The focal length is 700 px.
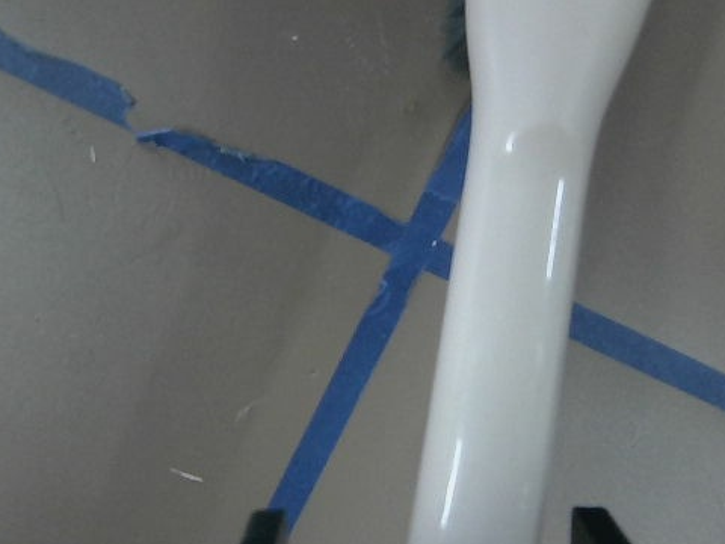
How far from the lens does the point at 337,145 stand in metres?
0.186

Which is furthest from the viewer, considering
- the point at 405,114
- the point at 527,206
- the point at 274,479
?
the point at 274,479

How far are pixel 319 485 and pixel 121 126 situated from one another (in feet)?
0.376

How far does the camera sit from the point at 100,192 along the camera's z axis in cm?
18.8

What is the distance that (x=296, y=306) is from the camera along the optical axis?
0.637 feet

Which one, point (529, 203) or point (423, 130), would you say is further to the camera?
point (423, 130)

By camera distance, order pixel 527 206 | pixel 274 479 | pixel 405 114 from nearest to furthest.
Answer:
pixel 527 206
pixel 405 114
pixel 274 479

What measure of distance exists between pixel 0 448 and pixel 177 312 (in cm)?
6.6

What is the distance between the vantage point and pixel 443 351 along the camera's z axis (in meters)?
0.168

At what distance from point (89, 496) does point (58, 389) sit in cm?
3.4

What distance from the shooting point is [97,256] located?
192mm

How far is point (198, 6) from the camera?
179 mm

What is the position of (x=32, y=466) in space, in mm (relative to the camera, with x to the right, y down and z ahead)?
(-95, 56, 203)

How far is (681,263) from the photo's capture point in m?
0.192

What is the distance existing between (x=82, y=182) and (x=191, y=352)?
0.054 meters

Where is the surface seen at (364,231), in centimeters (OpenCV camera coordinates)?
(0.1, -1.1, 19.0)

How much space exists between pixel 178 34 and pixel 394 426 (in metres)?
0.121

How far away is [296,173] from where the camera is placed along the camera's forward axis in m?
0.187

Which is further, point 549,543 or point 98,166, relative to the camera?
point 549,543

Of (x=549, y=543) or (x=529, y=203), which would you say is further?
(x=549, y=543)

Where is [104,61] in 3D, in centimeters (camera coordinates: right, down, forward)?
(-6.6, -5.4, 18.2)

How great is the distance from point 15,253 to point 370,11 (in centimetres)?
11.4

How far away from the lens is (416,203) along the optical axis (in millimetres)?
188
